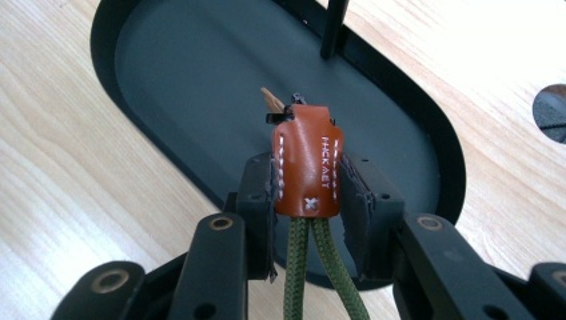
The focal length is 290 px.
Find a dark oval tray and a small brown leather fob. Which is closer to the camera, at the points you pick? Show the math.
Dark oval tray: at (190, 55), depth ≈ 23.6 cm
Small brown leather fob: at (307, 136), depth ≈ 9.6 cm
Compare the depths: 9.6 < 23.6
Closer to the camera: small brown leather fob
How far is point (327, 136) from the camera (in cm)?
9.8
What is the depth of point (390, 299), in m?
0.202
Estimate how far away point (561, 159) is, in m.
0.217
